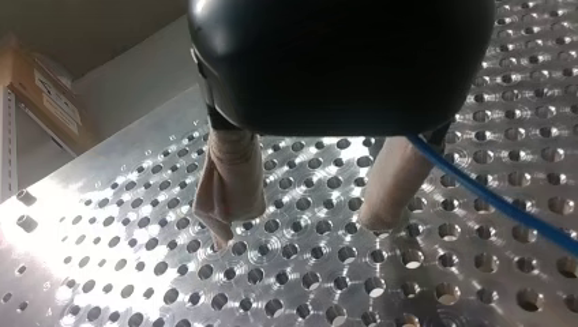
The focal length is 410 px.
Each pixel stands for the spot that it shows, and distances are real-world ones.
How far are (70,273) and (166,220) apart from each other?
62 mm

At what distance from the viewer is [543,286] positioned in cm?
15.1

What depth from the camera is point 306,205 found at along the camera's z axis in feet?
0.70

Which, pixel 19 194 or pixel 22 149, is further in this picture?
pixel 22 149

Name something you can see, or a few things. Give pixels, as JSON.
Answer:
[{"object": "cable", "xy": [498, 205]}]

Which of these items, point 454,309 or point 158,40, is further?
point 158,40

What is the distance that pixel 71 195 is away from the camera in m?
0.29

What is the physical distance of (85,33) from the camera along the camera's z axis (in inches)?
80.28

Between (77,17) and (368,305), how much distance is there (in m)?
2.26

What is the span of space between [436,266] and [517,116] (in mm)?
92

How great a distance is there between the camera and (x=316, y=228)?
0.663 feet

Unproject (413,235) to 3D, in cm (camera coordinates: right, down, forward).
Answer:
(5.3, 2.6, 18.2)

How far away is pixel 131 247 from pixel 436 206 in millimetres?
166

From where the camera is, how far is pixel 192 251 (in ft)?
0.72

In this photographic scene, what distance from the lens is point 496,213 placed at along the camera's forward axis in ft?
0.58

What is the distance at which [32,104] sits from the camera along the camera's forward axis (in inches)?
48.96

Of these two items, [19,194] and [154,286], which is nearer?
[154,286]

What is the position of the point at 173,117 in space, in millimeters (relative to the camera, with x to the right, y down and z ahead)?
(-90, -44, 311)
